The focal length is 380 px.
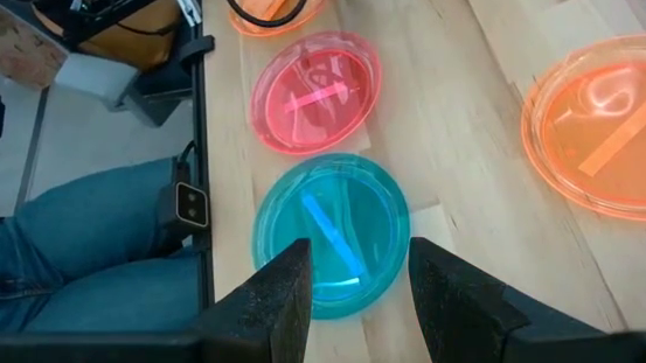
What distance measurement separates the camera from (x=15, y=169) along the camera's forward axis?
2.028 metres

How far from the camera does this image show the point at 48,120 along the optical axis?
6.858 feet

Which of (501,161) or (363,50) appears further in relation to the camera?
(363,50)

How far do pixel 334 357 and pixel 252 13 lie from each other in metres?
0.447

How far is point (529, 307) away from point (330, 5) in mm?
477

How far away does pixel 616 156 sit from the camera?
290 millimetres

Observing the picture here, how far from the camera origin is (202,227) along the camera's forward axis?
407 millimetres

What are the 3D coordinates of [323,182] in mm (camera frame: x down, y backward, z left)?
(1, -385, 0)

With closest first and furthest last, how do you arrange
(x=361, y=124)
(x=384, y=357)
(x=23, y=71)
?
1. (x=384, y=357)
2. (x=361, y=124)
3. (x=23, y=71)

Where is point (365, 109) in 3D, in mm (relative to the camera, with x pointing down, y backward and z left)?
(-75, -396, -44)

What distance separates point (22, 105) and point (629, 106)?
2857 millimetres

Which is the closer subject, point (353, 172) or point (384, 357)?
point (384, 357)

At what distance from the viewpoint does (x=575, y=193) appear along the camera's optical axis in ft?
0.951

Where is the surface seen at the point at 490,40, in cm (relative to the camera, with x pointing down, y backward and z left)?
(-13.9, -37.1, -16.4)

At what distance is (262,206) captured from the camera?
1.292 feet

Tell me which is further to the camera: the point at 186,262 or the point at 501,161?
the point at 186,262

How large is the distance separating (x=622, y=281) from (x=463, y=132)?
0.544ft

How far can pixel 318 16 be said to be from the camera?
476mm

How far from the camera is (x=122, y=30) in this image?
0.846m

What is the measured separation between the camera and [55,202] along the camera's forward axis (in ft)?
2.053

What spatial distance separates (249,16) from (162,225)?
289 mm

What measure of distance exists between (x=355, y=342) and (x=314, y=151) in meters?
0.190

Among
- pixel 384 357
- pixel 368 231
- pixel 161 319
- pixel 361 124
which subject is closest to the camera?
pixel 384 357
